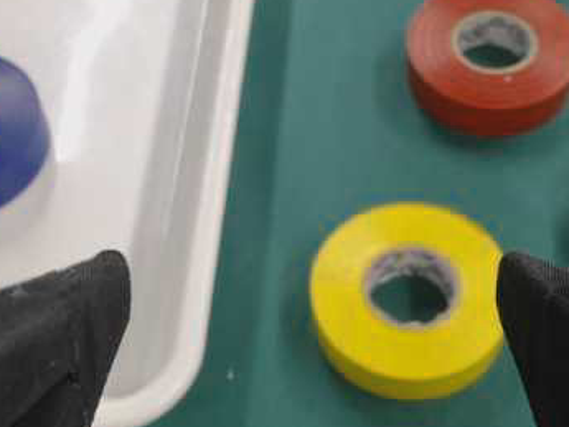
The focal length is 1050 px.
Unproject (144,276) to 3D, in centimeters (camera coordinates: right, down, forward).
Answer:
(-5.5, 2.5, 41.4)

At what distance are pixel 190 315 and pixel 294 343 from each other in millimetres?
54

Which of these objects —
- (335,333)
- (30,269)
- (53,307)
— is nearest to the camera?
(53,307)

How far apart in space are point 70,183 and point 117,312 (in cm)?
28.8

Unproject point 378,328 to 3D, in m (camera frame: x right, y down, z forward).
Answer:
(0.034, 0.042, 0.377)

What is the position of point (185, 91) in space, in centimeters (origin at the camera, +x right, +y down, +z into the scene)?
(-4.4, -5.4, 46.7)

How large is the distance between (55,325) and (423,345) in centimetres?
25.7

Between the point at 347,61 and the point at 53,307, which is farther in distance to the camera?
the point at 347,61

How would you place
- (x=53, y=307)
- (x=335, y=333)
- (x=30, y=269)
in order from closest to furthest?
1. (x=53, y=307)
2. (x=335, y=333)
3. (x=30, y=269)

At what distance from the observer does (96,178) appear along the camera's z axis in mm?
441

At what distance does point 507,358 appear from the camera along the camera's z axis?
389 mm

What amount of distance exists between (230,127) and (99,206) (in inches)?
2.71

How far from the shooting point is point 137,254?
0.419 meters

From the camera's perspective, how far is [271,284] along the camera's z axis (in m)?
0.410

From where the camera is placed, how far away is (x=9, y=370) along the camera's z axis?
0.377 ft

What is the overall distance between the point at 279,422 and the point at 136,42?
199 millimetres

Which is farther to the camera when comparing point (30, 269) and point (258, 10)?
point (258, 10)

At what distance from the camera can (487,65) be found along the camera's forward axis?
1.531 feet

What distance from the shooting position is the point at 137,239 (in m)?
0.423

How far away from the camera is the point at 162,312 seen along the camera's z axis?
0.402m

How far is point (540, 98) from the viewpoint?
433 millimetres

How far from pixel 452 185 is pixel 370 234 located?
0.054m

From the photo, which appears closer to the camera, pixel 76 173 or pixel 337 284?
pixel 337 284
